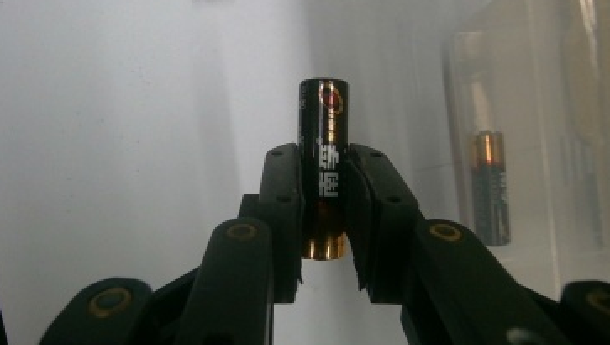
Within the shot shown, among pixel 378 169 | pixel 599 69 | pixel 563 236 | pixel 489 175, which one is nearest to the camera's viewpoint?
pixel 378 169

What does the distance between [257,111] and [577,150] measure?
17.5 centimetres

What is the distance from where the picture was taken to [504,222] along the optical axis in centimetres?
16.3

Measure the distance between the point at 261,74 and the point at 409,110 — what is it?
7.8 centimetres

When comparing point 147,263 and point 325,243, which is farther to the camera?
point 147,263

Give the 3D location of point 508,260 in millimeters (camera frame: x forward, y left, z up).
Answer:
(204, -112, -48)

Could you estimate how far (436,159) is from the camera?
195mm

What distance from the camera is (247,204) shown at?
0.09m

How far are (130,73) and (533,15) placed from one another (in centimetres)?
21.1

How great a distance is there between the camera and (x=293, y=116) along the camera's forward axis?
0.600 ft

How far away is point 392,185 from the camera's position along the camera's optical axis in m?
0.08

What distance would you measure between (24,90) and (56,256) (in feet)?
0.26

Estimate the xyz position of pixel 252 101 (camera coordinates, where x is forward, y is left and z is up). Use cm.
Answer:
(18.0, 2.6, 3.5)

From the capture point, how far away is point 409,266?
7.5 centimetres

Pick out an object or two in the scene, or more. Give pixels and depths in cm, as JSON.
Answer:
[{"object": "black battery", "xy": [323, 145], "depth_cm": 9.0}]

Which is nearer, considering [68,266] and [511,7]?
[68,266]

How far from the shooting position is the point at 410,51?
18.9cm

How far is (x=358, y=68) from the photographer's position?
186mm
